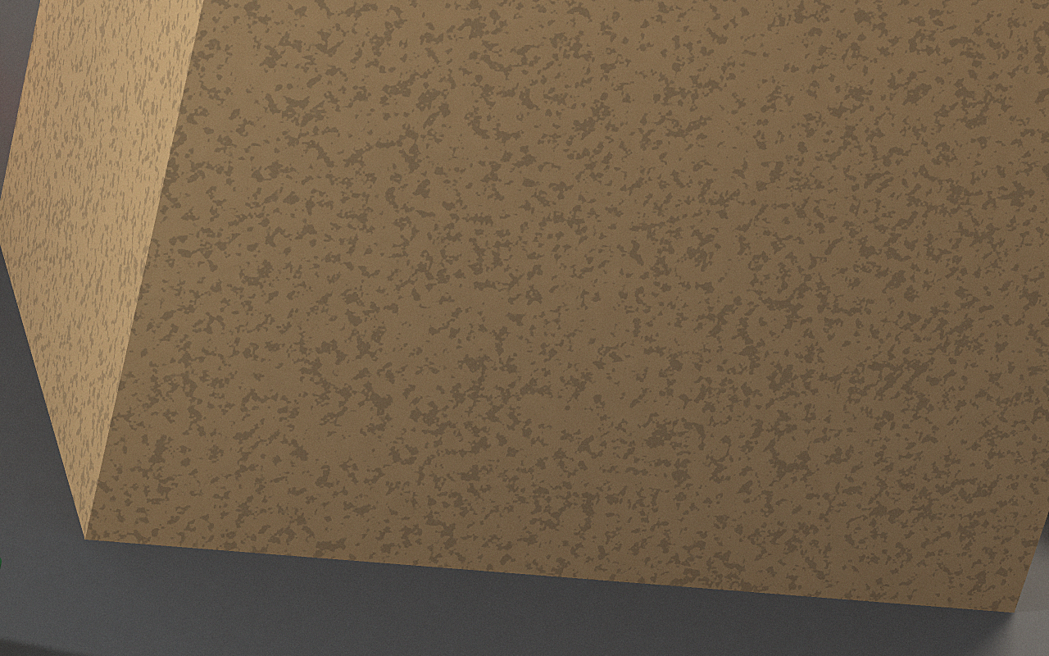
Of the spot at 15,89 and the spot at 449,225, which is a longer way from the camera?
the spot at 15,89

What's the range from the camera to the spot at 865,535?
121.7 cm

From this vantage point, how far off is the spot at 968,298?
118.4 cm

Depth to the spot at 681,156, please.
113.6 cm

Estimate how far the spot at 758,412 lies from the spot at 449,225 in the physical scene.
12.1 cm

Tell me how far into the scene the spot at 755,216 sits, measured from the camera.
115.2 cm

Along the viewing direction, how far away is the spot at 758,412?
118.5 cm

